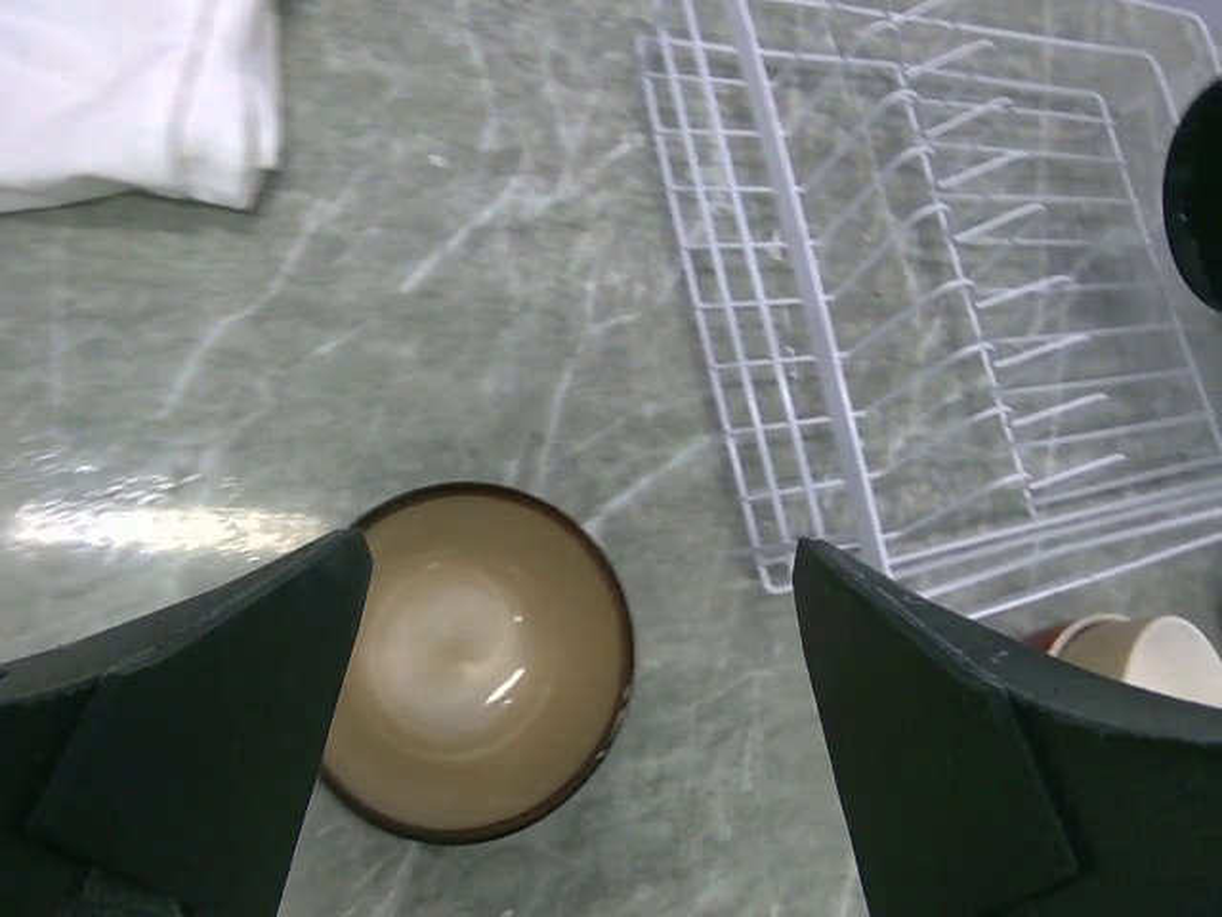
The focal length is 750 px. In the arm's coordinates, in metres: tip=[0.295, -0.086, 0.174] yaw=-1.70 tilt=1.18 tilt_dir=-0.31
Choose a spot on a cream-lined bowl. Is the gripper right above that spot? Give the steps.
Cream-lined bowl: at (489, 669)
Where the gripper would land: (436, 607)
Error right in the picture ~ 0.022 m
Error up in the picture ~ -0.023 m
Picture right, in the arm's axes = (cos(yaw), sin(yaw)) = (cos(-1.70), sin(-1.70)) = (-0.129, -0.992)
Picture up, in the arm's axes = (-sin(yaw), cos(yaw)) = (0.992, -0.129)
Move = error right * picture right + error up * picture up = 0.022 * (-0.129, -0.992) + (-0.023) * (0.992, -0.129) = (-0.026, -0.019) m
Target = tip + move = (0.295, -0.086) + (-0.026, -0.019) = (0.269, -0.105) m
Length of the move = sqrt((-0.026)**2 + (-0.019)**2) = 0.032 m
Lined up (within 0.02 m)? 0.032 >= 0.02, so no
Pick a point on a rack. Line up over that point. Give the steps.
Rack: at (944, 306)
Where the gripper would land: (436, 607)
Error right in the picture ~ 0.282 m
Error up in the picture ~ 0.183 m
Picture right, in the arm's axes = (cos(yaw), sin(yaw)) = (cos(-1.70), sin(-1.70)) = (-0.129, -0.992)
Picture up, in the arm's axes = (-sin(yaw), cos(yaw)) = (0.992, -0.129)
Move = error right * picture right + error up * picture up = 0.282 * (-0.129, -0.992) + 0.183 * (0.992, -0.129) = (0.145, -0.303) m
Target = tip + move = (0.295, -0.086) + (0.145, -0.303) = (0.440, -0.389) m
Length of the move = sqrt(0.145**2 + (-0.303)**2) = 0.336 m
Lined up to begin with (within 0.02 m)? 0.336 >= 0.02, so no
